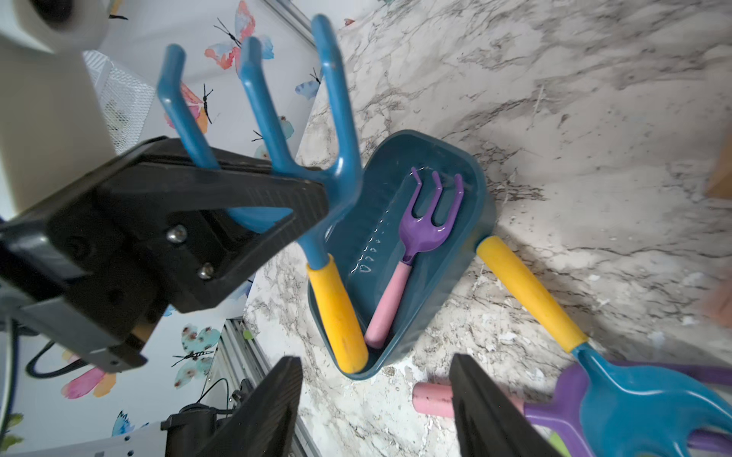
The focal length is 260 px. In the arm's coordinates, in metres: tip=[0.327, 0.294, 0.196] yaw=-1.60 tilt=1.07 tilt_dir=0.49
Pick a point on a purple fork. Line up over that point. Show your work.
Purple fork: pixel (423, 237)
Spot straight below the gripper: (515, 358)
Gap right in the image ≈ -0.067 m
Gap up in the image ≈ 0.115 m
Image right, in the arm's axes = (cos(yaw), sin(yaw)) = (cos(-1.60), sin(-1.60)) = (-0.029, -1.000)
Image up, in the arm's axes = (-sin(yaw), cos(yaw)) = (1.000, -0.029)
Move = gap right * image right + gap up * image up = -0.067 * (-0.029, -1.000) + 0.115 * (1.000, -0.029) = (0.117, 0.064) m
Goal = tip + move = (0.327, 0.294) + (0.117, 0.064) = (0.444, 0.358) m
Distance to move = sqrt(0.117^2 + 0.064^2) = 0.133 m
Lined up to begin with (within 0.02 m)? 0.133 >= 0.02, so no
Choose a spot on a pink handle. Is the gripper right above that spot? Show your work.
Pink handle: pixel (387, 307)
Spot straight below the gripper: (515, 358)
Gap right in the image ≈ -0.115 m
Gap up in the image ≈ 0.046 m
Image right, in the arm's axes = (cos(yaw), sin(yaw)) = (cos(-1.60), sin(-1.60)) = (-0.029, -1.000)
Image up, in the arm's axes = (-sin(yaw), cos(yaw)) = (1.000, -0.029)
Move = gap right * image right + gap up * image up = -0.115 * (-0.029, -1.000) + 0.046 * (1.000, -0.029) = (0.049, 0.114) m
Goal = tip + move = (0.327, 0.294) + (0.049, 0.114) = (0.376, 0.408) m
Distance to move = sqrt(0.049^2 + 0.114^2) = 0.124 m
Lined up (within 0.02 m)? 0.124 >= 0.02, so no
